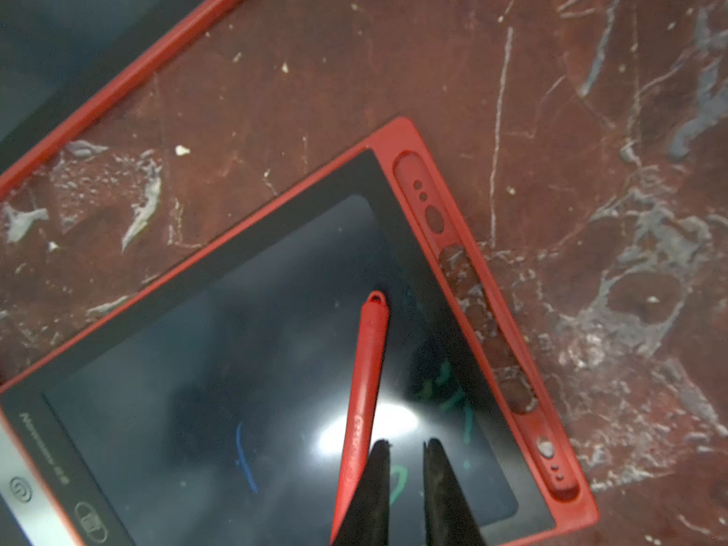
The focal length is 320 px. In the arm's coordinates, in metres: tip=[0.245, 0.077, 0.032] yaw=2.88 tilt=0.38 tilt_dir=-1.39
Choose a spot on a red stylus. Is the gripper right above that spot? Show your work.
Red stylus: pixel (373, 316)
Spot straight below the gripper: (416, 417)
Error right in the image ≈ -0.014 m
Error up in the image ≈ 0.036 m
Image right, in the arm's axes = (cos(yaw), sin(yaw)) = (cos(2.88), sin(2.88)) = (-0.966, 0.259)
Image up, in the arm's axes = (-sin(yaw), cos(yaw)) = (-0.259, -0.966)
Move = error right * image right + error up * image up = -0.014 * (-0.966, 0.259) + 0.036 * (-0.259, -0.966) = (0.004, -0.038) m
New position = tip + move = (0.245, 0.077) + (0.004, -0.038) = (0.249, 0.039) m
Length of the move = sqrt(0.004^2 + (-0.038)^2) = 0.038 m
Lined up (within 0.02 m)? 0.038 >= 0.02, so no
